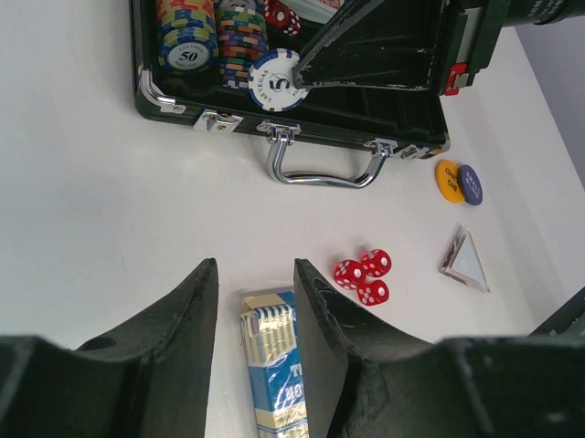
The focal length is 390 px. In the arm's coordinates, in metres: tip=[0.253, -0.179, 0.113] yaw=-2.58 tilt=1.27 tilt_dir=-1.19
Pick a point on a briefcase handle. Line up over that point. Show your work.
Briefcase handle: pixel (281, 132)
Going straight down, the gripper lands at: (167, 301)
Offset right in the image ≈ 0.061 m
Offset up in the image ≈ 0.118 m
Image right, in the arm's axes = (cos(yaw), sin(yaw)) = (cos(-2.58), sin(-2.58)) = (-0.846, -0.533)
Image up, in the arm's axes = (-sin(yaw), cos(yaw)) = (0.533, -0.846)
Move = offset right × image right + offset up × image up = 0.061 × (-0.846, -0.533) + 0.118 × (0.533, -0.846) = (0.011, -0.132) m
New position = tip + move = (0.253, -0.179) + (0.011, -0.132) = (0.264, -0.311) m
Distance to move = √(0.011² + (-0.132)²) = 0.132 m
Lined up to begin with (within 0.02 m)? 0.132 ≥ 0.02, so no
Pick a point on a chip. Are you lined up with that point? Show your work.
Chip: pixel (275, 93)
Going straight down, the gripper lands at: (167, 301)
Offset right in the image ≈ 0.041 m
Offset up in the image ≈ 0.128 m
Image right, in the arm's axes = (cos(yaw), sin(yaw)) = (cos(-2.58), sin(-2.58)) = (-0.846, -0.533)
Image up, in the arm's axes = (-sin(yaw), cos(yaw)) = (0.533, -0.846)
Move = offset right × image right + offset up × image up = 0.041 × (-0.846, -0.533) + 0.128 × (0.533, -0.846) = (0.034, -0.130) m
New position = tip + move = (0.253, -0.179) + (0.034, -0.130) = (0.287, -0.309) m
Distance to move = √(0.034² + (-0.130)²) = 0.134 m
Lined up (within 0.02 m)? 0.134 ≥ 0.02, so no
